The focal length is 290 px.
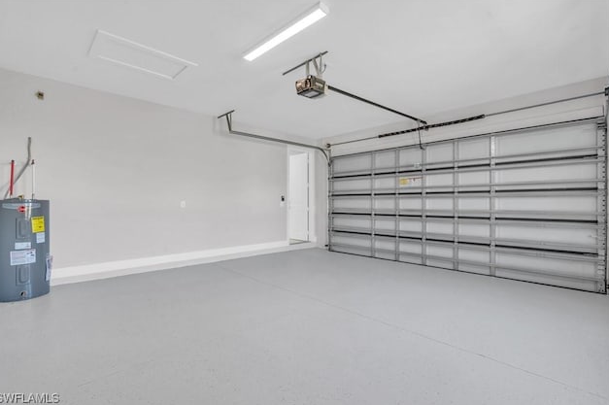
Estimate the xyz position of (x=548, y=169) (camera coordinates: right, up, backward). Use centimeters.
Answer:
(347, 47, -413)

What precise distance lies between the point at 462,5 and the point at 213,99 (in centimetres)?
356

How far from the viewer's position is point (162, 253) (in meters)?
4.87

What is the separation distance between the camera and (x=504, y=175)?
4499mm

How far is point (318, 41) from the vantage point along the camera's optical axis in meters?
2.92

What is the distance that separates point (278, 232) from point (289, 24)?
4.71 metres

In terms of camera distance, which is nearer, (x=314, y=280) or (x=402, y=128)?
(x=314, y=280)

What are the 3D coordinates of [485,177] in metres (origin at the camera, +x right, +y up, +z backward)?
(2.93, 0.41, -4.69)

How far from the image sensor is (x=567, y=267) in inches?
157

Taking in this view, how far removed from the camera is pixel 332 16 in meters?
2.56

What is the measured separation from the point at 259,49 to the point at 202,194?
125 inches

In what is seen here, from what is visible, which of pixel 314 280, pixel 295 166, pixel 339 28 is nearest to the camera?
pixel 339 28

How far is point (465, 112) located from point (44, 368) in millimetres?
5996

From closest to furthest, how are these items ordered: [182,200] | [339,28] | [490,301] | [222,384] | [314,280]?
1. [222,384]
2. [339,28]
3. [490,301]
4. [314,280]
5. [182,200]

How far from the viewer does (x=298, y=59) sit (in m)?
3.29

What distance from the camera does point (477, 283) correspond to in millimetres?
4137

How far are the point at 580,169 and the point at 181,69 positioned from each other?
541 cm

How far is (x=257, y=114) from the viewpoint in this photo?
212 inches

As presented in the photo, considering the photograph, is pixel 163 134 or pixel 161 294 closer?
pixel 161 294

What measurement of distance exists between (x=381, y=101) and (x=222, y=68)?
2.50 m

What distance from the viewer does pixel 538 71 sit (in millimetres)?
3592

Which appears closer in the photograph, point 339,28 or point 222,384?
point 222,384

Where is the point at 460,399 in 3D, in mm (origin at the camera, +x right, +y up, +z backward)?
(896, -1131, -1655)
